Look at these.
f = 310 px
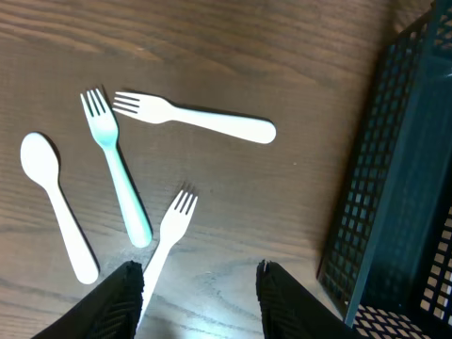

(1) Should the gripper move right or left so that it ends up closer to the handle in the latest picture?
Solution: Left.
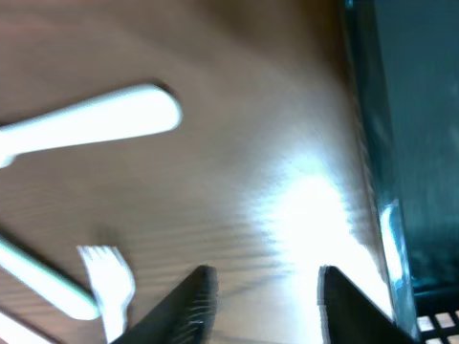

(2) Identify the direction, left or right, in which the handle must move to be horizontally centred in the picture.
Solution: Right.
